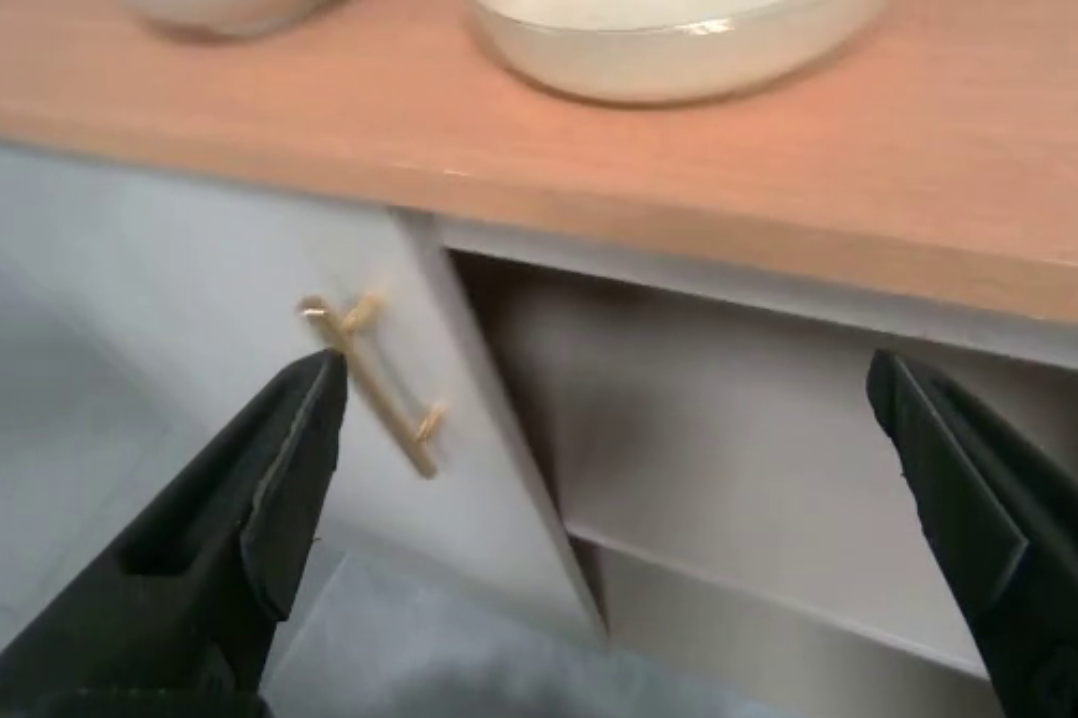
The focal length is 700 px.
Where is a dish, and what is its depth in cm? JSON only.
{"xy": [671, 39], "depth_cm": 17.6}
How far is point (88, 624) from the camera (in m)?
0.067
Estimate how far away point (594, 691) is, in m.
0.850
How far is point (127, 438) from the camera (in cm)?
66.0
